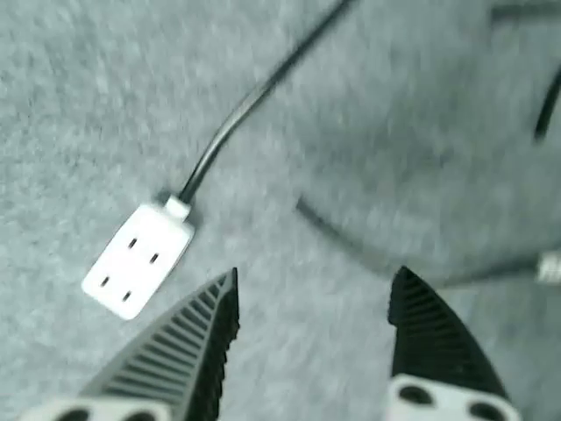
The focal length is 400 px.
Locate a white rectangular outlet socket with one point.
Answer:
(138, 260)

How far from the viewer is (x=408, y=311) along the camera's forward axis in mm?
100

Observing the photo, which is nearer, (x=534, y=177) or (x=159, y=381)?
(x=159, y=381)

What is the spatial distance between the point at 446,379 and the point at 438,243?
11.9cm

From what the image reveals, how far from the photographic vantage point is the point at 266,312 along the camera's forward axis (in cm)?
20.6

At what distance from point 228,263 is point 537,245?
0.483 feet

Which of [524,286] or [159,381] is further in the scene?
[524,286]

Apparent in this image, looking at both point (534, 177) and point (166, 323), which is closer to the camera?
point (166, 323)

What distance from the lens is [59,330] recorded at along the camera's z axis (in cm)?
22.0

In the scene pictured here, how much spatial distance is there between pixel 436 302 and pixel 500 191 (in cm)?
9.9

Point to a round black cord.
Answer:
(237, 123)

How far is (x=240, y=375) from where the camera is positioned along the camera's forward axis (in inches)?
8.81

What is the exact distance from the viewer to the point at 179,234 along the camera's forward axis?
0.182 m

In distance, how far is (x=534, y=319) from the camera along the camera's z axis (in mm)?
207

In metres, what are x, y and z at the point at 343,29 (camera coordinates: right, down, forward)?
(0.028, -0.070, 0.158)

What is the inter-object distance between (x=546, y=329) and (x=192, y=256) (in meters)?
0.189

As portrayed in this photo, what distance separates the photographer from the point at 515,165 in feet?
0.568

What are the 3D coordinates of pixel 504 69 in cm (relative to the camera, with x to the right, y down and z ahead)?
(9.4, -5.6, 16.1)

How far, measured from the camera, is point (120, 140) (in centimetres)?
18.1
